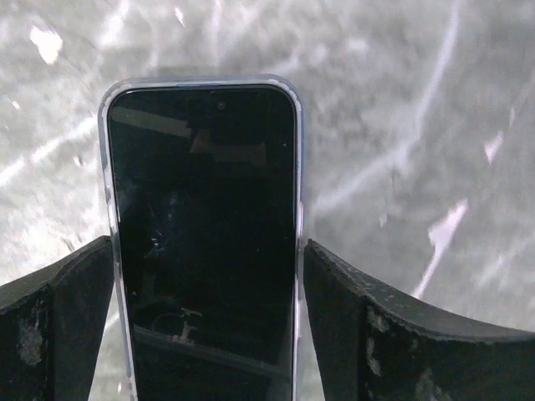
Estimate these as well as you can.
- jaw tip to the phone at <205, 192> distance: 0.023 metres
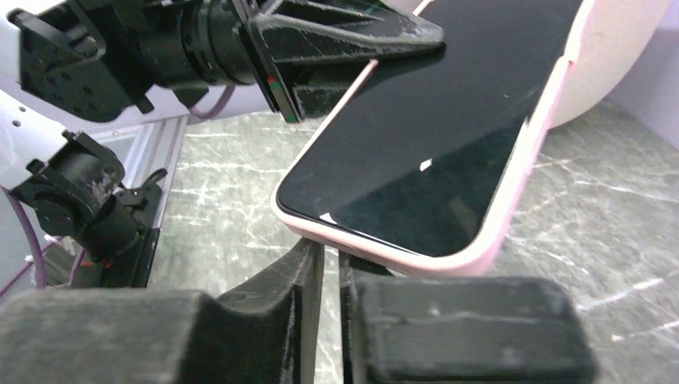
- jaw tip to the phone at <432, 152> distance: 0.063 metres
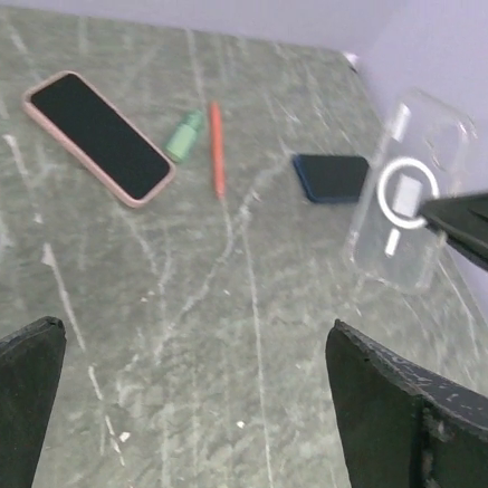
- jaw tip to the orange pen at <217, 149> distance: 0.442 metres
